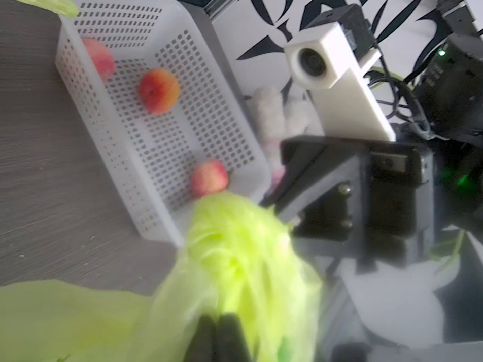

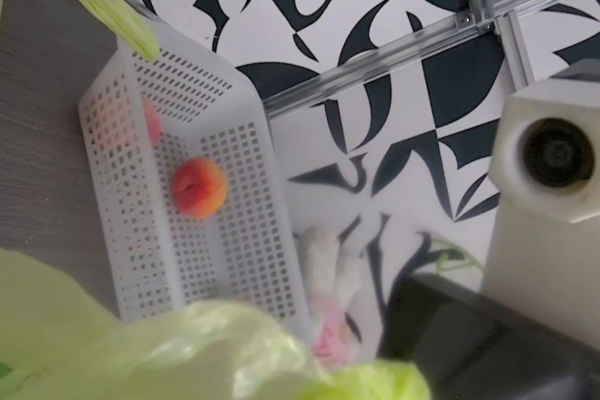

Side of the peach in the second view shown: left.
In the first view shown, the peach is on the left.
